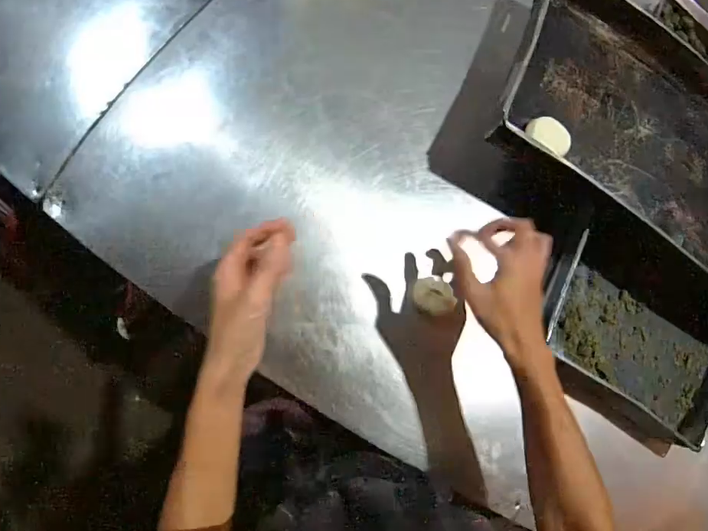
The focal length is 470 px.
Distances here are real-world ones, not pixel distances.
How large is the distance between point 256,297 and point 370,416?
23.2 cm

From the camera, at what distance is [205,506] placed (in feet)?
1.29

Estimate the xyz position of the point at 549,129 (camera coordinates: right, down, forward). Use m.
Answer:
(0.250, -0.178, 0.553)

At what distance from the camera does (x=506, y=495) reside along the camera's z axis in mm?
550

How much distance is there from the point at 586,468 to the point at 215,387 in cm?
35.4

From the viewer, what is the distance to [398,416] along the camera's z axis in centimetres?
55.0

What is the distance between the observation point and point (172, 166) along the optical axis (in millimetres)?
578

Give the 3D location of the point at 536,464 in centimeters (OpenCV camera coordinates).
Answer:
(17.6, 19.1, 40.1)

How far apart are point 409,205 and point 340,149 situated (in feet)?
0.38

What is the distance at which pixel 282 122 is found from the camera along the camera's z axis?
23.71 inches

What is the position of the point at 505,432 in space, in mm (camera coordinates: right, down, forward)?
(200, 220, 573)

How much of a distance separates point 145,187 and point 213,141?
0.11 meters

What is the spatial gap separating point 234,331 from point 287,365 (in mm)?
165

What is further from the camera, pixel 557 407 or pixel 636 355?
pixel 636 355

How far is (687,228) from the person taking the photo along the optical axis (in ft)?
1.88

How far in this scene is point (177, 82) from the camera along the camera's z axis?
60.2 cm

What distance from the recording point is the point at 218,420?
1.301 ft

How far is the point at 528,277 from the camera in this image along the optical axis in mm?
448

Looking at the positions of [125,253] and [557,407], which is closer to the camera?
[557,407]

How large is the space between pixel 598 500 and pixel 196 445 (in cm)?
38.2
